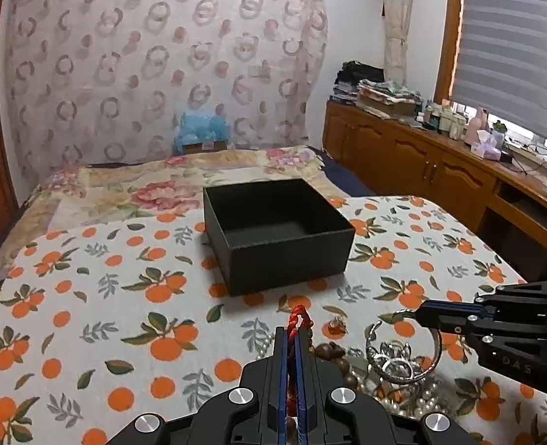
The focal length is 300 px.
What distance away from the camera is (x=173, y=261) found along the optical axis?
1.038ft

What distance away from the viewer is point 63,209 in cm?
93.5

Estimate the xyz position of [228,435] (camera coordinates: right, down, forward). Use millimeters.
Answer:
(-12, 50, 58)

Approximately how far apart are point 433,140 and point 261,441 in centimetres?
168.4

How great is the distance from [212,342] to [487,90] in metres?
2.063

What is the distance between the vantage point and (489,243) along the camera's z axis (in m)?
1.303

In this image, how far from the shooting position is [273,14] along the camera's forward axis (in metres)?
1.797

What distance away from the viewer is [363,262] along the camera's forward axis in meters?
0.337

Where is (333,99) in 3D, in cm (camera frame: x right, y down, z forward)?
(46.7, -101.2, 227.7)

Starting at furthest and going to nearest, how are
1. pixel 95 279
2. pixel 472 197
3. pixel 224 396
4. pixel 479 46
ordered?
pixel 479 46 > pixel 472 197 > pixel 95 279 > pixel 224 396

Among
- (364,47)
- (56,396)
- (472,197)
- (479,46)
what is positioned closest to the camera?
(56,396)

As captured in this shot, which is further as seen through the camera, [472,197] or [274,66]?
[274,66]

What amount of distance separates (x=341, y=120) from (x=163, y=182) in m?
1.513

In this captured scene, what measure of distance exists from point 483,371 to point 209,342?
0.830ft

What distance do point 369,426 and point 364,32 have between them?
2673 millimetres

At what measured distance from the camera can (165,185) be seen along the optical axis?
47.36 inches

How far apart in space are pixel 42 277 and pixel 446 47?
7.604 feet

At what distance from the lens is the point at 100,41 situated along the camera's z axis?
1.480 metres

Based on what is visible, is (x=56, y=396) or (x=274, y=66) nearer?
(x=56, y=396)

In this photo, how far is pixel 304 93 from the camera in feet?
7.118

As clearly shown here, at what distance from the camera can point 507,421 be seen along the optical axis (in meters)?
0.155

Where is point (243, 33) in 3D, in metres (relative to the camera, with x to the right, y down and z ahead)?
(-0.229, -1.348, 1.823)

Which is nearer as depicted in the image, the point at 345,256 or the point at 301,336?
the point at 301,336
